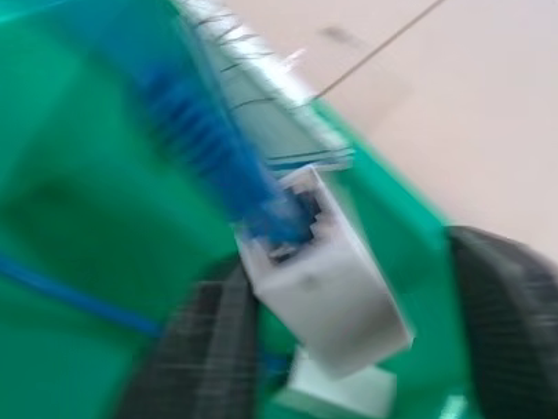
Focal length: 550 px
What's the range from the camera to the white coupler at [323, 283]? -> 3.5 in
Estimate depth: the spot at pixel [171, 324]. -> 3.1 in
What is the depth value of the spot at pixel [441, 8]? -> 15.4 in
Which is nearer to us in this shot, the spot at pixel [283, 153] or the spot at pixel [239, 254]? -> the spot at pixel [239, 254]
